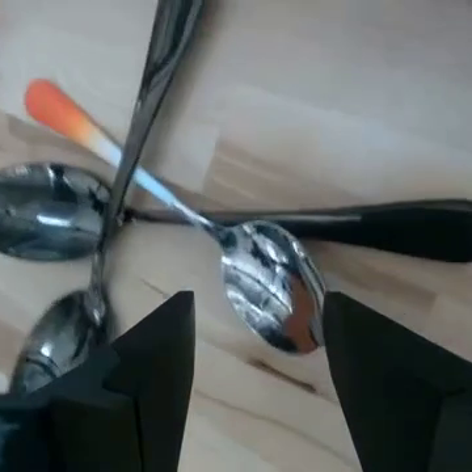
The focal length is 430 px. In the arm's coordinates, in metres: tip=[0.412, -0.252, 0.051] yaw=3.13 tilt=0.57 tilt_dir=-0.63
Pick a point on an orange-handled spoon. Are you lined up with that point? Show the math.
Orange-handled spoon: at (274, 283)
Where the gripper would land: (297, 291)
Error right in the picture: about -0.007 m
Error up in the picture: about 0.002 m
Picture right, in the arm's axes = (cos(yaw), sin(yaw)) = (cos(3.13), sin(3.13)) = (-1.000, 0.012)
Picture up, in the arm's axes = (-sin(yaw), cos(yaw)) = (-0.012, -1.000)
Move = error right * picture right + error up * picture up = -0.007 * (-1.000, 0.012) + 0.002 * (-0.012, -1.000) = (0.007, -0.002) m
Goal = tip + move = (0.412, -0.252) + (0.007, -0.002) = (0.419, -0.254) m
Distance to move = sqrt(0.007^2 + (-0.002)^2) = 0.007 m
Lined up (within 0.02 m)? 0.007 < 0.02, so yes
